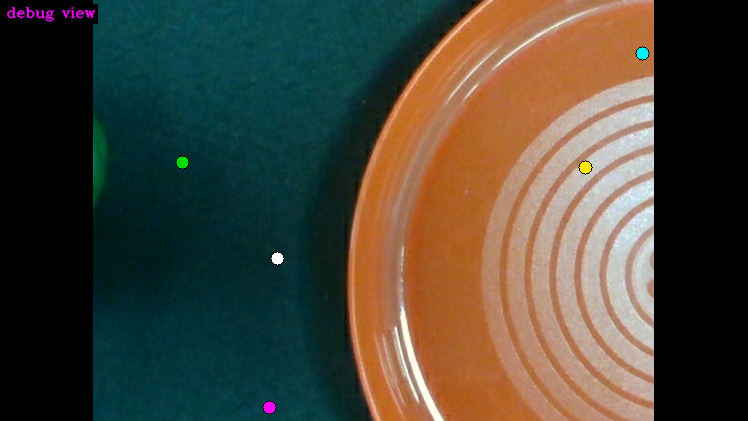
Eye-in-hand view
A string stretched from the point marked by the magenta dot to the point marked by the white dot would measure 4.2 centimeters.
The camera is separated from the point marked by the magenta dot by 23.0 centimeters.
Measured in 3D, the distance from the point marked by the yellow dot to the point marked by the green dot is 11.3 centimeters.
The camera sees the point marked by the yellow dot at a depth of 22.6 centimeters.
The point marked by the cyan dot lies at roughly 22.4 centimeters from the camera.
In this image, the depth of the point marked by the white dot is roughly 22.8 centimeters.
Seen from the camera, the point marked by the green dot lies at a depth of 22.7 centimeters.
